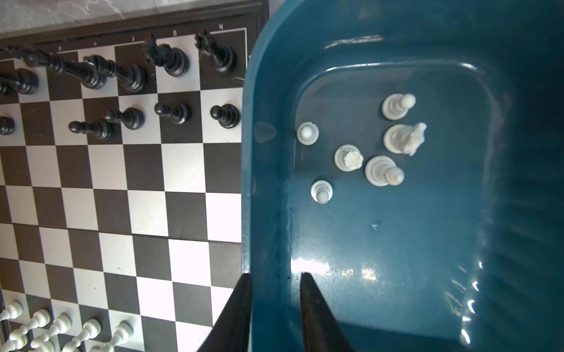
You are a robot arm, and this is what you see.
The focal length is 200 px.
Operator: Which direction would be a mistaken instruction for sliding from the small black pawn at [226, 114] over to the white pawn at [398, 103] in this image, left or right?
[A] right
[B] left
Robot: B
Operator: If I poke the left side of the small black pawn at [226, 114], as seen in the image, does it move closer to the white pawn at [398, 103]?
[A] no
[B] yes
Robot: B
